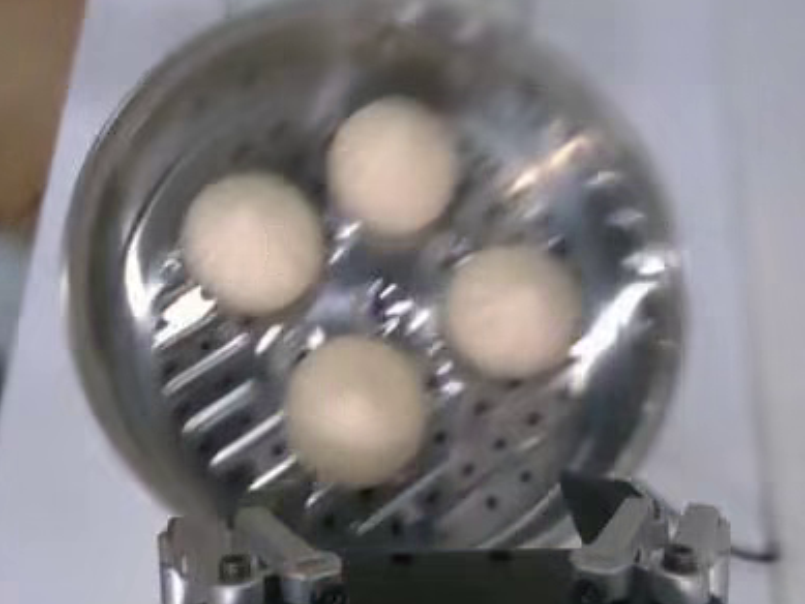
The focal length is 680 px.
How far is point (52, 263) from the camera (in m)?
0.522
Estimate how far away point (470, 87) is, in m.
0.402
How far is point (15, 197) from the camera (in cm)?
128.2
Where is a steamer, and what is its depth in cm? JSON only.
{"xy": [623, 398], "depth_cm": 35.3}
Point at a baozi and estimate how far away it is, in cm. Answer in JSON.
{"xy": [392, 164], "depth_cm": 37.4}
